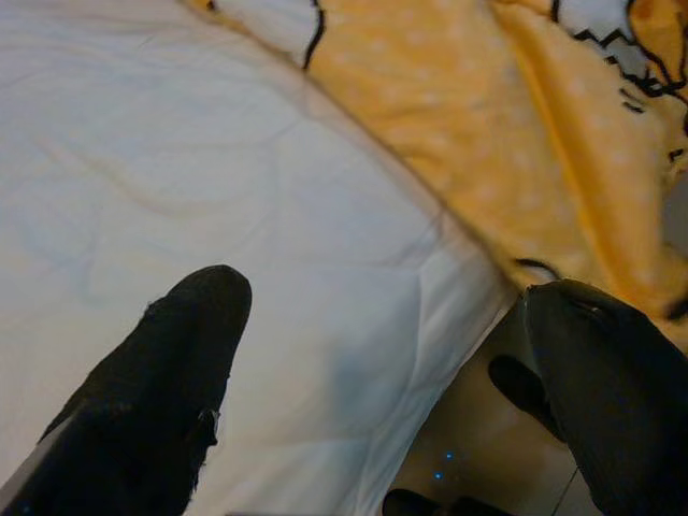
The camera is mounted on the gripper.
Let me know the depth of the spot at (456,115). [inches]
11.2

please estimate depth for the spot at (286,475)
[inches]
9.5

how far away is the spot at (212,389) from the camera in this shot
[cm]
7.7

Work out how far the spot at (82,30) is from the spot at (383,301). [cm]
34.5

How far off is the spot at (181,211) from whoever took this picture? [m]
0.283

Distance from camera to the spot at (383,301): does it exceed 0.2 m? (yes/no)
yes

